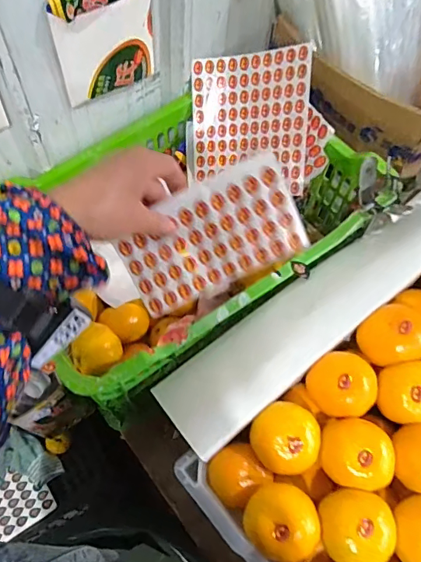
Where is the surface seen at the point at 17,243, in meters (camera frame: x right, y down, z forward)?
(-0.137, -0.026, 0.304)

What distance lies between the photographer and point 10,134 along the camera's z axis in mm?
533

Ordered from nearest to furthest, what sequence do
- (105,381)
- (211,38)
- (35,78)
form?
(105,381) < (35,78) < (211,38)

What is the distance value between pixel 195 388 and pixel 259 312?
0.119m

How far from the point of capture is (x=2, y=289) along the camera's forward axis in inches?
12.02

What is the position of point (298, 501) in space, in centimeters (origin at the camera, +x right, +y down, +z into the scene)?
(8.1, 20.4, 40.0)

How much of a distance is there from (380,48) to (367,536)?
1.890ft

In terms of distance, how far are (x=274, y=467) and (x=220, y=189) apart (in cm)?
27.0

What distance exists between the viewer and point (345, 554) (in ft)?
1.263

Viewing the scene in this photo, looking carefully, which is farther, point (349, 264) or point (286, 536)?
point (349, 264)

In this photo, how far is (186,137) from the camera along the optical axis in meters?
0.676

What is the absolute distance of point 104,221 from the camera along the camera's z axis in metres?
0.337

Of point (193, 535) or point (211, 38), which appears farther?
point (211, 38)

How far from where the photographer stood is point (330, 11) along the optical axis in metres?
0.591

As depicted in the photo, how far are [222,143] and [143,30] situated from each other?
19.2 centimetres

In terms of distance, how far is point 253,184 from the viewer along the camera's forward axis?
0.402 meters

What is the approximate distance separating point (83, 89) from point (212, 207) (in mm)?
265

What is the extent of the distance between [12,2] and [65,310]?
305 mm

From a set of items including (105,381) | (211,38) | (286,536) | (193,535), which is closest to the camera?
(286,536)

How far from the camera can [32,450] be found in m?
0.821

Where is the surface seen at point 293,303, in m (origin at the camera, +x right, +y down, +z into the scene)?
(0.094, 0.029, 0.526)

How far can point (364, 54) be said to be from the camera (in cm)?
61.9

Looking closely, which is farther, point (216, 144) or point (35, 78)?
point (216, 144)
